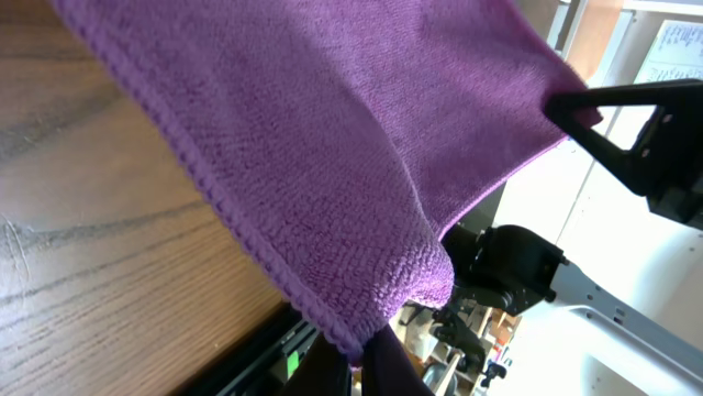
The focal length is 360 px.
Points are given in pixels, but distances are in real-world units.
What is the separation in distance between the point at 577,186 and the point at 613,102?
378.7 centimetres

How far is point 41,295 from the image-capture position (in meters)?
0.144

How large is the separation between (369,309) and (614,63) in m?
3.912

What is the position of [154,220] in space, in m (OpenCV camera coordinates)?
(-0.098, 0.011, 0.173)

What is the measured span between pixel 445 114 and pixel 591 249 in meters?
4.123

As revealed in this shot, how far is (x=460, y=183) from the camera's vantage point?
17.7 cm

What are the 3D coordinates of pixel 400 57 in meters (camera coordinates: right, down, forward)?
(0.024, -0.073, 0.186)

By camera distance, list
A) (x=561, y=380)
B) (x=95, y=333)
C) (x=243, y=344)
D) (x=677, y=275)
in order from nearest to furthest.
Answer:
1. (x=95, y=333)
2. (x=243, y=344)
3. (x=677, y=275)
4. (x=561, y=380)

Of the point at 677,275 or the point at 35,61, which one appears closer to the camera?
the point at 35,61

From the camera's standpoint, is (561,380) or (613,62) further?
(561,380)

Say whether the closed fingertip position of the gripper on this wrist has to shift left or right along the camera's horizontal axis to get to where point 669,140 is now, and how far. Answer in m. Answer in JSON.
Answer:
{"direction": "right", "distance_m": 0.173}

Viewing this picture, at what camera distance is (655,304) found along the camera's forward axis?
3.458 metres

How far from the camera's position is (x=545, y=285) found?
1.155 feet

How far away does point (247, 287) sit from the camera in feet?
0.831

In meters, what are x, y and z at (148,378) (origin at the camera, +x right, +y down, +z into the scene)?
(-0.121, 0.106, 0.208)

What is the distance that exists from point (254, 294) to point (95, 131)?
6.31 inches

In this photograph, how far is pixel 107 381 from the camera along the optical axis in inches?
7.30

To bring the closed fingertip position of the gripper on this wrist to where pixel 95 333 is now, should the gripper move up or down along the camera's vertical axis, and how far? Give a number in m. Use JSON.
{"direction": "down", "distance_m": 0.031}

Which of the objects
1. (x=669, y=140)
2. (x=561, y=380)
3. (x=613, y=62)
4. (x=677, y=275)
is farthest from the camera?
(x=561, y=380)

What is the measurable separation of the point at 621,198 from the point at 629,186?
3900 mm

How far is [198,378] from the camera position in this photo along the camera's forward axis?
0.245 meters

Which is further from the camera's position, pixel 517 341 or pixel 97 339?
pixel 517 341

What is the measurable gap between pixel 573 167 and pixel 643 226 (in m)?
0.825

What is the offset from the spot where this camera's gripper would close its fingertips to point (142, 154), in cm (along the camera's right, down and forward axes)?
(-9.3, -5.3, 6.1)

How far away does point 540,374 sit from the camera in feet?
12.152

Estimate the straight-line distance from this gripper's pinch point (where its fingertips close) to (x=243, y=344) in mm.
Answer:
211

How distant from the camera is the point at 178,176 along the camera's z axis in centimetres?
17.5
